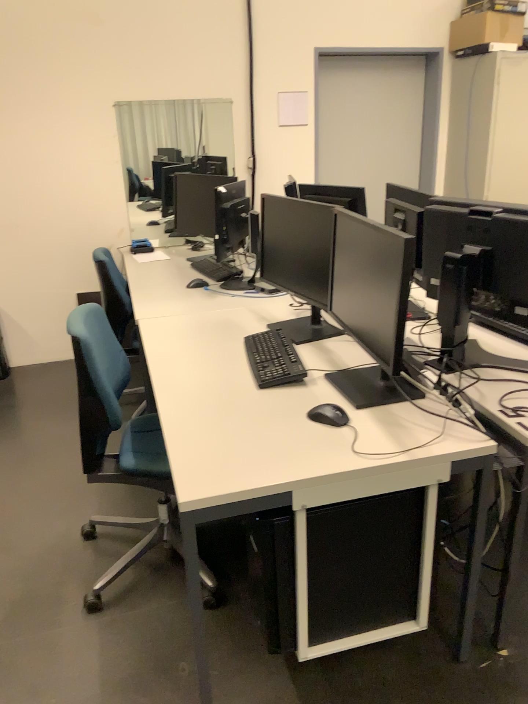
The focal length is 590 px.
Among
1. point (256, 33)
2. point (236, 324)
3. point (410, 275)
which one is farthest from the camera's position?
point (256, 33)

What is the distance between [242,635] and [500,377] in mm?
1142

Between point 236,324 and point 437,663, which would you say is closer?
point 437,663

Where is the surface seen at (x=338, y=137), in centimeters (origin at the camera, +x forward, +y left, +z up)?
(435, -56, 154)

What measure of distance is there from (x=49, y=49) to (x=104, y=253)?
1301 mm

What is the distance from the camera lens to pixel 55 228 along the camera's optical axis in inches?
152

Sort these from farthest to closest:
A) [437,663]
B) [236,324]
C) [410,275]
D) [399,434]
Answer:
1. [236,324]
2. [437,663]
3. [399,434]
4. [410,275]

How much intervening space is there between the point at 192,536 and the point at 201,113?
320 centimetres

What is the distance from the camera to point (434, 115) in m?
4.33

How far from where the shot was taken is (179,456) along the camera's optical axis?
1481 millimetres

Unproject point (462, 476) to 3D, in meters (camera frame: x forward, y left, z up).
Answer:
(1.52, -0.52, -0.34)

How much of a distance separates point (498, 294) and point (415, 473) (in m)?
0.72

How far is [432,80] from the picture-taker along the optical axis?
430 cm

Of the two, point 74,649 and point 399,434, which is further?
point 74,649

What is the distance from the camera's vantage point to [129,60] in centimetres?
365

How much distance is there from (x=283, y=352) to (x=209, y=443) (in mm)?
589

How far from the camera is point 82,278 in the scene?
401 cm

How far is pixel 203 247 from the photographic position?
386 cm

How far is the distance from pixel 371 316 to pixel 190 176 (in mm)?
2291

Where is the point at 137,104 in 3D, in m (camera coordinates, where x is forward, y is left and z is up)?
(3.74, 0.80, 1.53)

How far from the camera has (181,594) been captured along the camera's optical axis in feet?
6.59

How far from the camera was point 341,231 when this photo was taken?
1794 mm

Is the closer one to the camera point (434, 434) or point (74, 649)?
point (434, 434)
